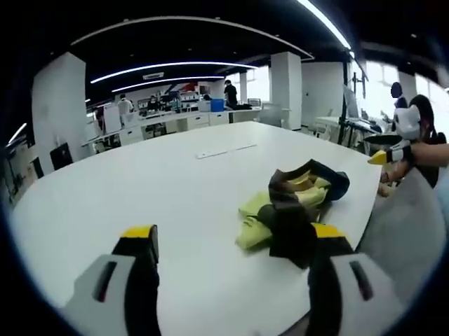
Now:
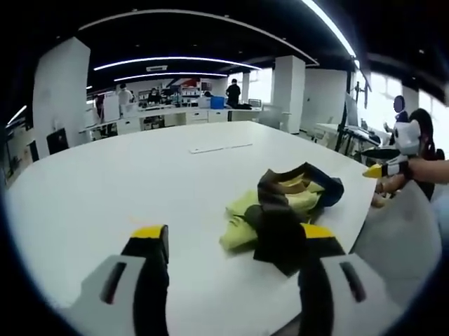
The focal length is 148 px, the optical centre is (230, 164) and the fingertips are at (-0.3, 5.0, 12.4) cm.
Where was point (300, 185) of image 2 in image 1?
[308, 182]
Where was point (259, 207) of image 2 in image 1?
[272, 206]
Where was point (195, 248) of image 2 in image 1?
[212, 250]
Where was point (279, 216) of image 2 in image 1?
[291, 213]
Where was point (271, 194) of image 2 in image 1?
[282, 193]
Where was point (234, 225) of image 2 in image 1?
[248, 225]
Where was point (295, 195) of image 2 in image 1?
[303, 192]
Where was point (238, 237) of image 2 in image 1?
[253, 236]
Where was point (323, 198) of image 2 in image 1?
[330, 192]
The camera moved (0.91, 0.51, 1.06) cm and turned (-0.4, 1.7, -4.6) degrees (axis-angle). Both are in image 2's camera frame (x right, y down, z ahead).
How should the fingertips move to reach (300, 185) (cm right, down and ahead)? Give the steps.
Match in image 1: (308, 182)
Lens distortion: small
Without the rotation = (308, 182) rotated by (0.4, -1.7, 4.6) degrees = (301, 187)
Parallax in y = 187 - 185 = 2 px, too small to triangulate
Depth: about 25.3 cm
Right of the camera: about 13.0 cm
Down from the camera: about 4.0 cm
From the fingertips = (right, down, depth) - fingertips = (13.0, 4.0, 25.3) - (-0.3, 5.0, 12.4) = (13.3, -1.0, 12.9) cm
Would the fingertips close on that exact spot? no
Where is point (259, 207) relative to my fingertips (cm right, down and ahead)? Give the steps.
Match in image 1: (272, 206)
Lens distortion: small
Without the rotation = (272, 206) rotated by (0.4, -1.7, 4.6) degrees = (264, 208)
Parallax in x = 264 - 259 = 5 px, too small to triangulate
Depth: about 19.3 cm
Right of the camera: about 4.0 cm
Down from the camera: about 5.9 cm
From the fingertips = (right, down, depth) - fingertips = (4.0, 5.9, 19.3) - (-0.3, 5.0, 12.4) = (4.3, 0.9, 6.9) cm
Would the fingertips close on that exact spot? no
